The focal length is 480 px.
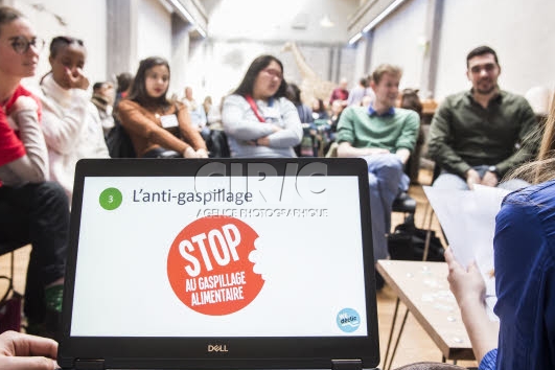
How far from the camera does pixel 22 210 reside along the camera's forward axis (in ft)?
5.47

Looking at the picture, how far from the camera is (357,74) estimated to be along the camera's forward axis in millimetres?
13713

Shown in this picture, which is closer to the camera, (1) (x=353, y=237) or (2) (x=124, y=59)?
(1) (x=353, y=237)

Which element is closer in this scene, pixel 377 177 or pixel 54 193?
pixel 54 193

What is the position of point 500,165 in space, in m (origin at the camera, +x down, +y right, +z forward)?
(-0.11, 1.28, 2.84)

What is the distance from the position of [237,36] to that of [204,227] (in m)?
14.0

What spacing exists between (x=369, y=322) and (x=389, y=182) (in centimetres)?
214

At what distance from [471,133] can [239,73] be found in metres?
11.3

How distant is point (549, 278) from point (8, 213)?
1.63 m

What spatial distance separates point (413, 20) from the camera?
8.91 metres

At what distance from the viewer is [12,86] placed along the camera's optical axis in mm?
1748

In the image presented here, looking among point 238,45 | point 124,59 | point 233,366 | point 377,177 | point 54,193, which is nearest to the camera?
point 233,366

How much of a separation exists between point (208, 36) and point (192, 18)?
252 centimetres

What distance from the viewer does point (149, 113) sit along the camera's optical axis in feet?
8.73

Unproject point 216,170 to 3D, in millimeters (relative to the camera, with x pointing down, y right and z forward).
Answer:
(-20, -87, 690)

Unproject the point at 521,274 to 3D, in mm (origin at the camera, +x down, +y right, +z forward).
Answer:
(107, 291, 588)

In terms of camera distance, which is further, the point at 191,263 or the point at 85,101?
the point at 85,101

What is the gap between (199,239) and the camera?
673mm

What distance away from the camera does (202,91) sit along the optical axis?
1395 centimetres

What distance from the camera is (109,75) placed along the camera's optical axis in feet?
22.7

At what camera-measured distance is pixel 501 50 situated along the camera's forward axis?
225 inches

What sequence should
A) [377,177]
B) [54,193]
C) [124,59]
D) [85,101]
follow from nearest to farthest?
[54,193]
[85,101]
[377,177]
[124,59]

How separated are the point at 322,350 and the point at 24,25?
171 cm
